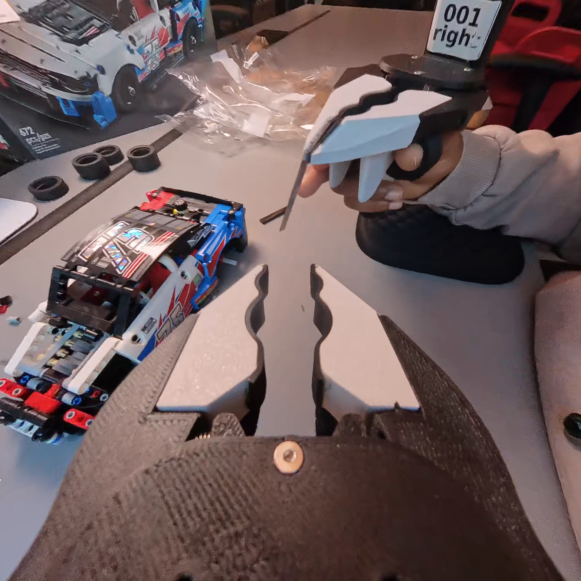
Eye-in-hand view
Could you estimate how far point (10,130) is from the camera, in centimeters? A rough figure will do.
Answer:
37 cm.
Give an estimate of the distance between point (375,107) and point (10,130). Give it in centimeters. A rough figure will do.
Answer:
55 cm.
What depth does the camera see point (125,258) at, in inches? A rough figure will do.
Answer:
8 in.
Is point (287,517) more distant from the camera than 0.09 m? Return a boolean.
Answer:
False
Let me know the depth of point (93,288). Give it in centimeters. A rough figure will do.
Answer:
21 cm.
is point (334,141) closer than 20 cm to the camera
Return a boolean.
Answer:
True
